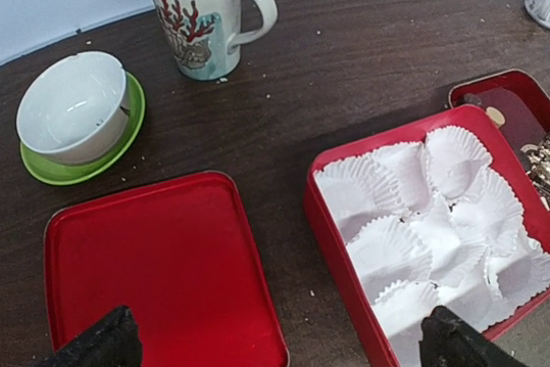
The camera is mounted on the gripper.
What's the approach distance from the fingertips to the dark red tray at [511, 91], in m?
The dark red tray at [511, 91]: 0.310 m.

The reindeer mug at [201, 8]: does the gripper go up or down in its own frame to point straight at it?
Move the gripper up.

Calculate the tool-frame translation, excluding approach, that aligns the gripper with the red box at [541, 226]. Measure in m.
Aligning the claw with the red box at [541, 226] in the tool frame takes 0.229 m right and 0.069 m down.

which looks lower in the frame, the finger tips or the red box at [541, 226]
The finger tips are lower in the frame.

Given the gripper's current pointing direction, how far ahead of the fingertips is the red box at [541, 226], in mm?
Roughly 127 mm ahead of the tips.

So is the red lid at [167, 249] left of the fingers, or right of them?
Left!

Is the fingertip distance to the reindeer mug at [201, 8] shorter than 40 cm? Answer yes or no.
Yes.

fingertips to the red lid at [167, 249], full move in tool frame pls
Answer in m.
Move the gripper 0.094 m left, 0.099 m down and 0.149 m forward.

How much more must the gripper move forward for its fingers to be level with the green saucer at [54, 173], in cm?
Approximately 19.0 cm.

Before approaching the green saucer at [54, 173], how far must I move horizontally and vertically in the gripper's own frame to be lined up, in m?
Move 0.222 m left and 0.051 m down.

